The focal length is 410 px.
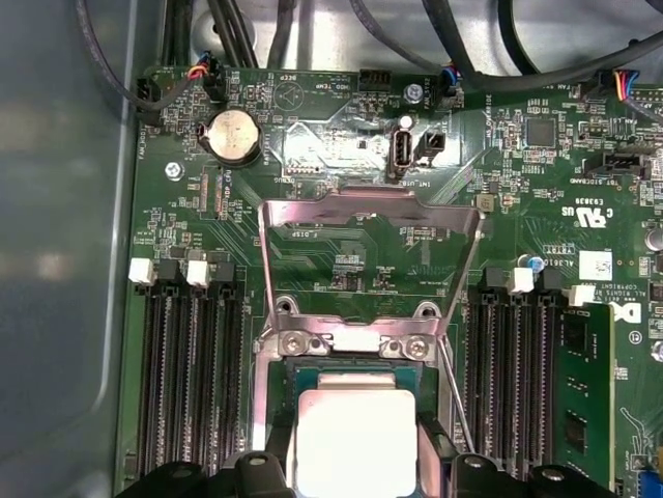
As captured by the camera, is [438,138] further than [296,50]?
No

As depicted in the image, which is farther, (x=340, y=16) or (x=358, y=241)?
(x=340, y=16)

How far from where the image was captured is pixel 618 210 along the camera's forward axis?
0.162 m

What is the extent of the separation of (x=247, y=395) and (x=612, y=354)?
4.96 inches

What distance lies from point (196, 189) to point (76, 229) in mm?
46

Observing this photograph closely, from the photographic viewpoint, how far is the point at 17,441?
11.1cm

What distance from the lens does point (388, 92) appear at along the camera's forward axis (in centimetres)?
16.6

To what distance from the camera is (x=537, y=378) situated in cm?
15.4

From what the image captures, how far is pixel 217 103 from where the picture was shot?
0.165 metres

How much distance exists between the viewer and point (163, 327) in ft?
0.512

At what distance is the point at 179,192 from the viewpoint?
0.534ft

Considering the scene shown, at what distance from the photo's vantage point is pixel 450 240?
0.162 m

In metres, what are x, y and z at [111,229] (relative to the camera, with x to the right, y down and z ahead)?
(-0.083, -0.009, 0.153)

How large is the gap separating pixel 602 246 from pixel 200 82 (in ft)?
0.572

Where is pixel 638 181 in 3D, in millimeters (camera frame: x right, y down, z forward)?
(124, -29, 163)

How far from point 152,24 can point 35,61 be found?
3.12 inches

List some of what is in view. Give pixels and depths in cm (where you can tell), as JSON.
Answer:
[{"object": "cpu cover", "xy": [311, 216]}, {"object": "thin locking lever", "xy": [458, 402], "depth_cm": 15.6}]
